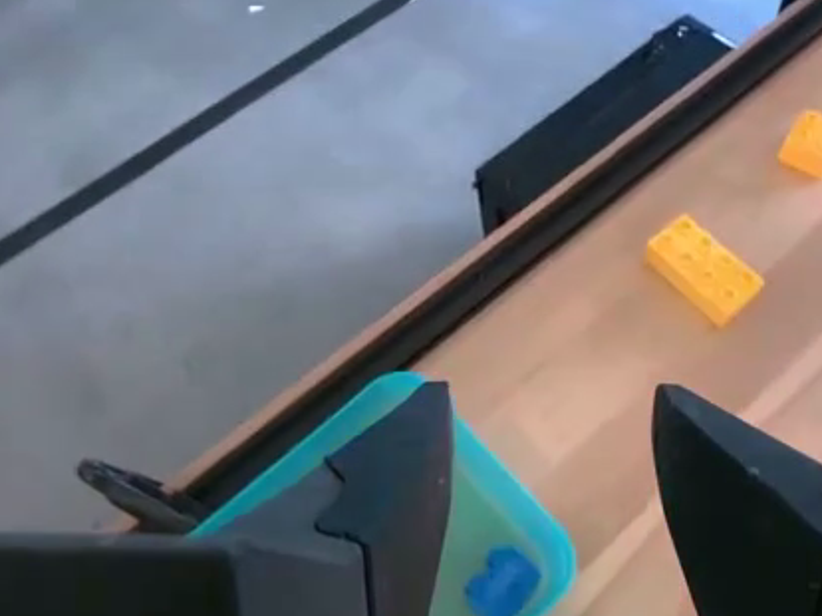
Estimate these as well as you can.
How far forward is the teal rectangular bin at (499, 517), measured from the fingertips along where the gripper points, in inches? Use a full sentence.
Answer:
Projected onto the approach axis, the distance from the fingertips to the teal rectangular bin at (499, 517) comes to 7 in.
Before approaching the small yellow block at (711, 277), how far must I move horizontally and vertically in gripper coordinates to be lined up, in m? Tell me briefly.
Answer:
Move the gripper 0.12 m right and 0.06 m down.
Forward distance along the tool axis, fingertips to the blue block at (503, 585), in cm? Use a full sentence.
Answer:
The approach-axis offset between the TCP and the blue block at (503, 585) is 12 cm.
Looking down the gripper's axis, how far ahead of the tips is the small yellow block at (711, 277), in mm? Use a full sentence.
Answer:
The small yellow block at (711, 277) lies ahead of the gripper tips, along the gripper axis, by 264 mm.
